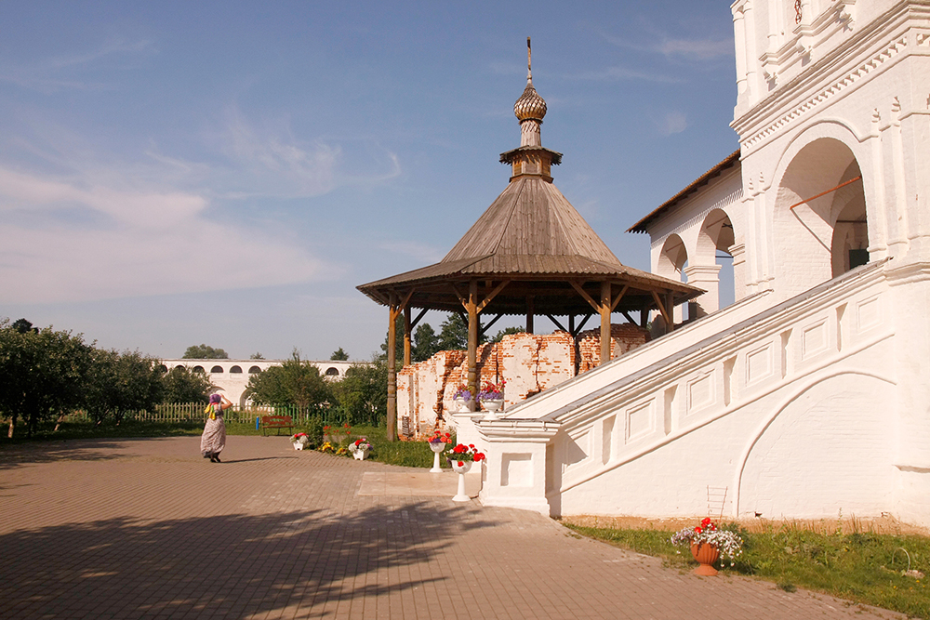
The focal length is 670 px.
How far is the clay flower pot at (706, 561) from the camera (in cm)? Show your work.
Edge pixels: (706, 542), (706, 575)
Actual span: about 28.9 cm
Span in the image = 575 - 542 = 33 px
Depth = focal length * actual span / span in the image = 670 * 28.9 / 33 = 586.8 cm
